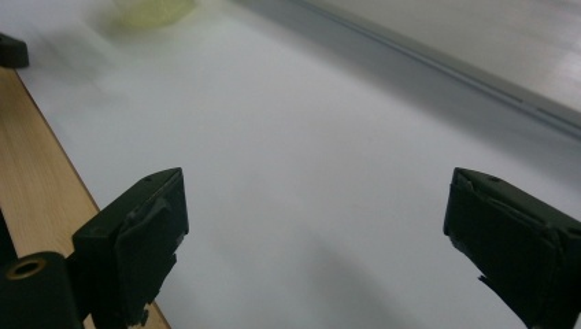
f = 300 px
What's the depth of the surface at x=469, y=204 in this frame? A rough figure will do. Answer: 8 cm.
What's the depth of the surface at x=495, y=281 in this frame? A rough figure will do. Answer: 7 cm.
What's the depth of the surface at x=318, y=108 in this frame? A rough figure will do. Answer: 22 cm.
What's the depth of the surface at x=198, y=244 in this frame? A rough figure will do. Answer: 17 cm.
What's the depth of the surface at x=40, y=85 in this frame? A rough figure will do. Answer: 25 cm.
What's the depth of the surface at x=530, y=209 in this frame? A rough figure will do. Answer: 7 cm.
